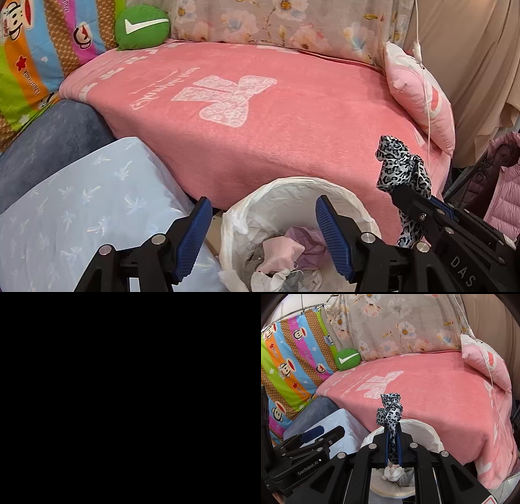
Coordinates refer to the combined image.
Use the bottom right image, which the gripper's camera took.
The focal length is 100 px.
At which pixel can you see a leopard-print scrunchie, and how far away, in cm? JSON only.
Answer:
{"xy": [390, 412], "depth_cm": 11.5}

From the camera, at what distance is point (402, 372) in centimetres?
56.9

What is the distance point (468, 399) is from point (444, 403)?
99 mm

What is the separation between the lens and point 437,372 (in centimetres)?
45.6

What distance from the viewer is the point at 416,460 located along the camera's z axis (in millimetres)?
64

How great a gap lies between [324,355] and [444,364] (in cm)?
127.8

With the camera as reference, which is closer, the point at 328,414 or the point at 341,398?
the point at 341,398

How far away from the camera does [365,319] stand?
726 millimetres

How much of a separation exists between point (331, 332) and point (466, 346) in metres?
1.428

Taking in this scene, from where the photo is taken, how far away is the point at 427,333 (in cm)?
62.2

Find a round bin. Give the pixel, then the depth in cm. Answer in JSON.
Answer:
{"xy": [424, 426], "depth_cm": 28.9}

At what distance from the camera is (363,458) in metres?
0.064

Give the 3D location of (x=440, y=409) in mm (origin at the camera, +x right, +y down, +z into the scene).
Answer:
(155, 23, 293)

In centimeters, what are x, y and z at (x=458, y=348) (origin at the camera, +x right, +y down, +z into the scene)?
(53.8, -43.8, 58.2)

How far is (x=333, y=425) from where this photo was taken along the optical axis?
17.50 inches

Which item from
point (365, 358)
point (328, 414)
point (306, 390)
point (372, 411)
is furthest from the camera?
point (365, 358)

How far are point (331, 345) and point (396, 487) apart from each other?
1526mm

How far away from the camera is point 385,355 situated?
3.316ft

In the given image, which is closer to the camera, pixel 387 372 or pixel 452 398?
pixel 452 398
